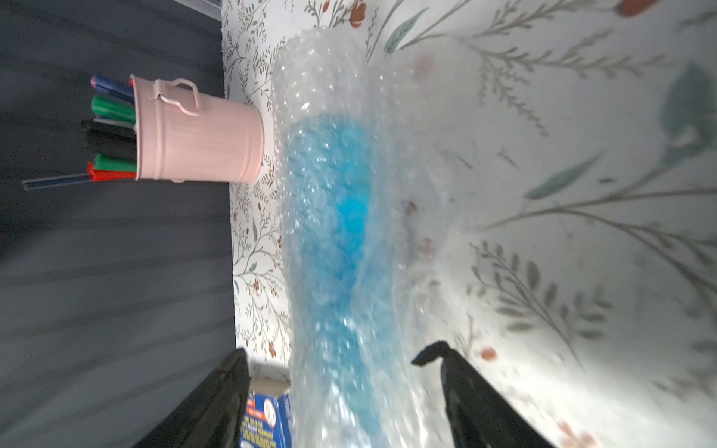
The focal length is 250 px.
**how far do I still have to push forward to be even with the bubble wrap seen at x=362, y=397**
0.7 cm

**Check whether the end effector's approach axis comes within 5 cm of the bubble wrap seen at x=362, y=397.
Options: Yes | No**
Yes

